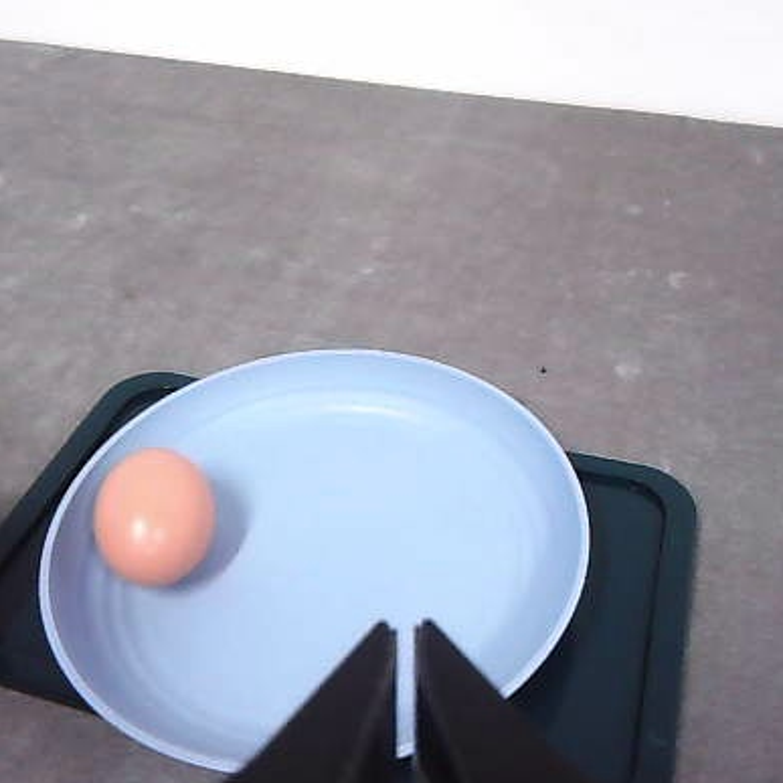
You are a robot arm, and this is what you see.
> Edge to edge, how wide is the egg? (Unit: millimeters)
41
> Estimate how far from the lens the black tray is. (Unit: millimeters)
314
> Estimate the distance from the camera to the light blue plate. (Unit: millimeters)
375
